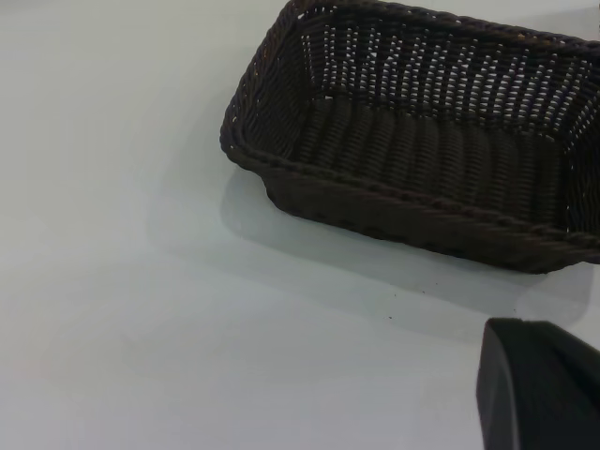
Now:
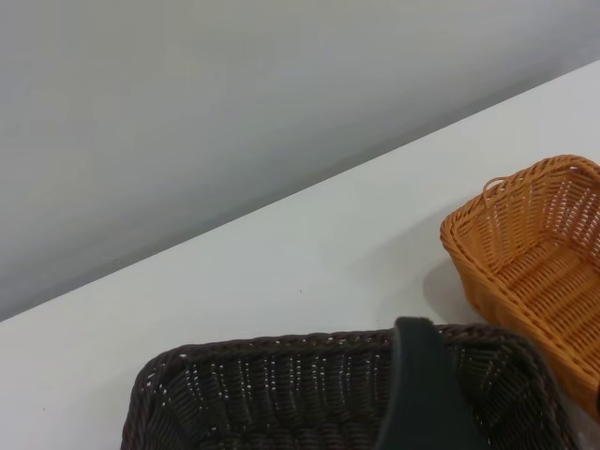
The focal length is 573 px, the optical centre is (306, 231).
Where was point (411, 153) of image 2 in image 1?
out of view
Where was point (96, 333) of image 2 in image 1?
[238, 13]
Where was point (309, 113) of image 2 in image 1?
out of view
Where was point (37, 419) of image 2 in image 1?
[178, 56]
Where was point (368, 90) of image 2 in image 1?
out of view
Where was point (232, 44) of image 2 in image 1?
out of view
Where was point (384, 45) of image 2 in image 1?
out of view
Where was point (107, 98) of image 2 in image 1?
out of view
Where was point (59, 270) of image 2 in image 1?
out of view
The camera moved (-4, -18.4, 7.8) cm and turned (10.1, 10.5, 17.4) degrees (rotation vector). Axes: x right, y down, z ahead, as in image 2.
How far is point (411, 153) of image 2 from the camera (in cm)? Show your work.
In image 1: out of view, so can't triangulate
Depth: about 77.2 cm
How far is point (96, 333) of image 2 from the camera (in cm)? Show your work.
In image 1: (238, 13)
Lens distortion: small
With the camera's turn undone = (238, 13) rotated by (-10.1, -10.5, -17.4) degrees = (87, 159)
Parallax in y = 159 - 333 = -174 px
Pixels from centre = 159 - 231 = -72 px
Depth = (focal length * move down - pixels from centre * move ahead) / parallax = (573 * (-18.4) - (-72) * 7.8) / (-174) = (-10543.2 - (-561.6)) / (-174) = -9981.6 / (-174) = 57.4 cm
